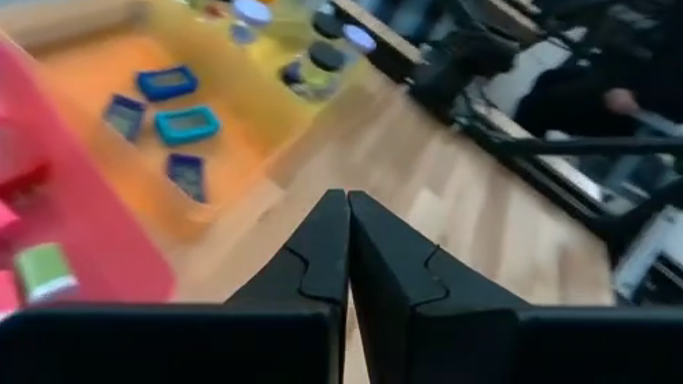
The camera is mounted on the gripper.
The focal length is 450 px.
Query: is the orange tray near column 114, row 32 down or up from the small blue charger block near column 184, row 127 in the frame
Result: up
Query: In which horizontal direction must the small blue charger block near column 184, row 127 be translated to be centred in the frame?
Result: right
